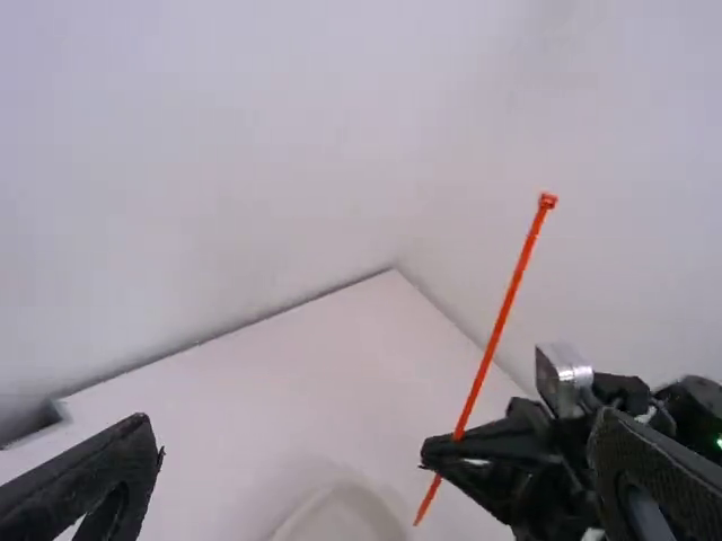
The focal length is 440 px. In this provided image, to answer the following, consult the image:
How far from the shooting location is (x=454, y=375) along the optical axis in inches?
35.10

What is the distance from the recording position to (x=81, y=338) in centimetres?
46.0

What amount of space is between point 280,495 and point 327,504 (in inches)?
2.27

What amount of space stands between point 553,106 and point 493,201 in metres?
0.214

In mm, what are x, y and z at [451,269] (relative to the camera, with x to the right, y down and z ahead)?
(189, -11, 1029)

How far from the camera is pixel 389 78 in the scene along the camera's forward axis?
56.0 cm

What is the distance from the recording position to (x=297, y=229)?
636 mm

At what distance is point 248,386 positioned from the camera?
61.2 cm

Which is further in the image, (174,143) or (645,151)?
(645,151)

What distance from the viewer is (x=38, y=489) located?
0.207 feet

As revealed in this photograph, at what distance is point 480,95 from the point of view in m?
0.790

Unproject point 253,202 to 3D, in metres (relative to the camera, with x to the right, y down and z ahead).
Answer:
(-0.139, -0.086, 0.521)

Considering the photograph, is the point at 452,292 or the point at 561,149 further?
the point at 452,292

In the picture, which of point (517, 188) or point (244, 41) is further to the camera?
point (517, 188)

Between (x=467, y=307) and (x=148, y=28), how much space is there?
85.3cm

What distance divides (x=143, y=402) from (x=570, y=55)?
898 mm

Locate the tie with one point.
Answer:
[496, 331]

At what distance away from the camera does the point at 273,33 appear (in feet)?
1.266
